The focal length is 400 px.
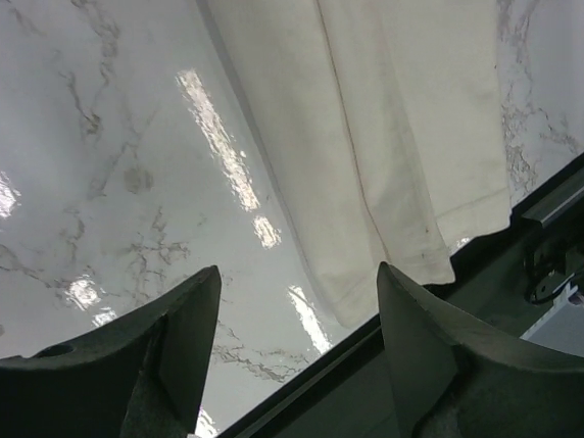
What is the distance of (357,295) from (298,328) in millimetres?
48

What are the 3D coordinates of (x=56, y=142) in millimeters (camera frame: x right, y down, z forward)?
(-98, -32, 168)

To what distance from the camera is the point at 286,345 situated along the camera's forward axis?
0.852 ft

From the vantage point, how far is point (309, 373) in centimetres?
28.1

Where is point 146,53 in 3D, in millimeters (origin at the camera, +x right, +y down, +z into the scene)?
(-63, -71, 174)

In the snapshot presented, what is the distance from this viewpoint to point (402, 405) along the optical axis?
0.372ft

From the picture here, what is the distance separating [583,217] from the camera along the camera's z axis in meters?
0.372

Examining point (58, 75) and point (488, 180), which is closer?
point (58, 75)

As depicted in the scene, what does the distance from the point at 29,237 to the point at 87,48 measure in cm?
8.4

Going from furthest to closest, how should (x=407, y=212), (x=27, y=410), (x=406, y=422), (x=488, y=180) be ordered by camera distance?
(x=488, y=180)
(x=407, y=212)
(x=406, y=422)
(x=27, y=410)

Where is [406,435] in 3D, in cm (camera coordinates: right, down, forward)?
(3.2, 6.0, 10.9)

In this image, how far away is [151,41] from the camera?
17.3 centimetres

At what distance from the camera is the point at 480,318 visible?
0.351 m

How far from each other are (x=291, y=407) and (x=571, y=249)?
29.5 cm

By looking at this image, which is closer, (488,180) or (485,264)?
(488,180)

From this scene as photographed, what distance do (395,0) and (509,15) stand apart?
100mm

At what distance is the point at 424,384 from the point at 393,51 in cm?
19.7

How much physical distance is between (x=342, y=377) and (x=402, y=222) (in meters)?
0.124

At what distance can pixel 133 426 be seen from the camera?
0.247ft

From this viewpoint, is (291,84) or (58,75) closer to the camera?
(58,75)

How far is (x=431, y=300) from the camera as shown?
105 millimetres

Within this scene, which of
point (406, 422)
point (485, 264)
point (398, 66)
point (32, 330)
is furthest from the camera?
point (485, 264)

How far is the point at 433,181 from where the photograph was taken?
10.87 inches
